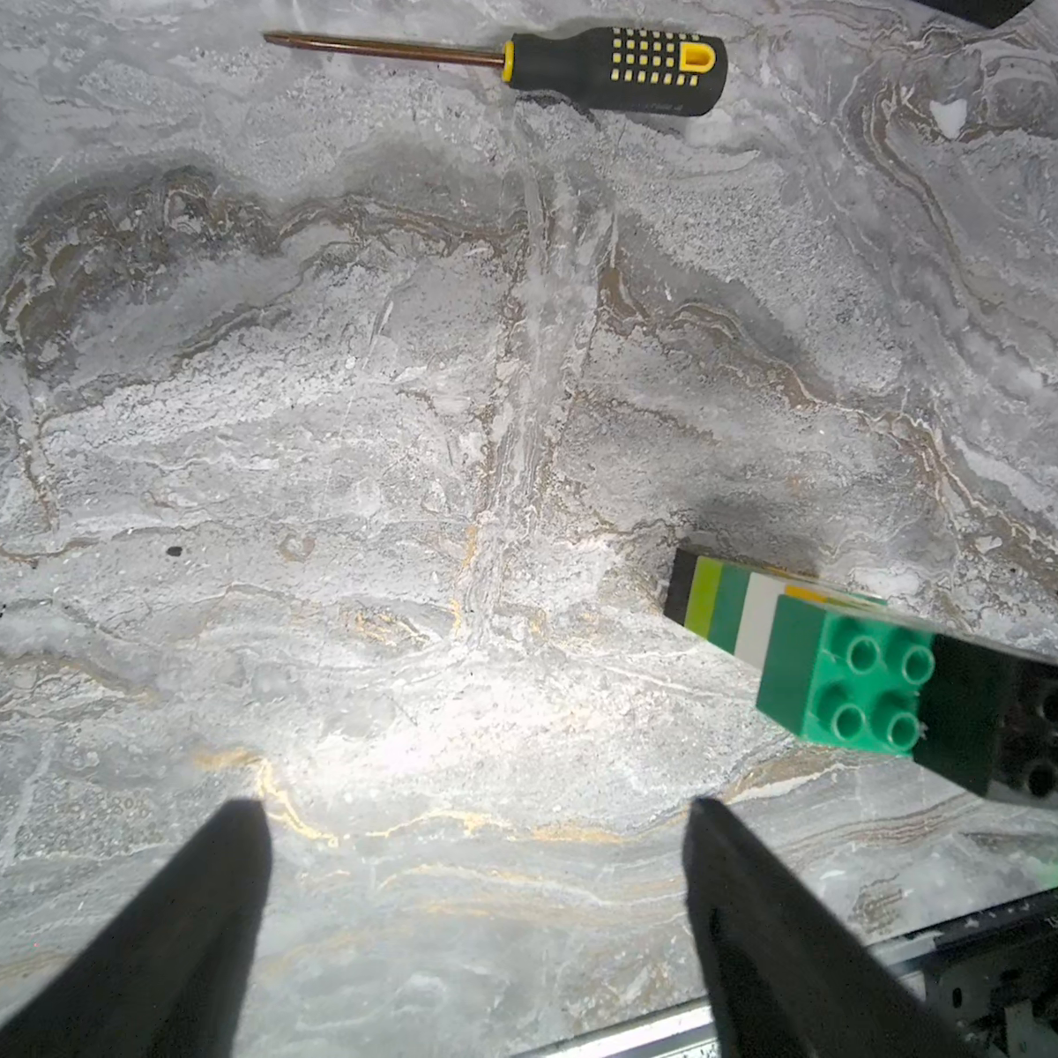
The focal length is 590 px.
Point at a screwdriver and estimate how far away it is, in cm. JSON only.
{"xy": [613, 70], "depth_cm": 24.0}
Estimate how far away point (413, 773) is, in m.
0.271
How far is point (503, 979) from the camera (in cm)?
28.6
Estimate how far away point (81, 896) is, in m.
0.251
